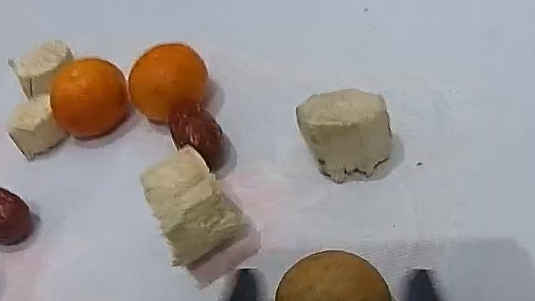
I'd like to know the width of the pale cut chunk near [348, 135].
A grasp on the pale cut chunk near [348, 135] requires a jaw opening of about 0.026 metres.

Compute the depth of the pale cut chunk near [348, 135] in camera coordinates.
Along the camera's viewing axis, the pale cut chunk near [348, 135] is 0.144 metres out.

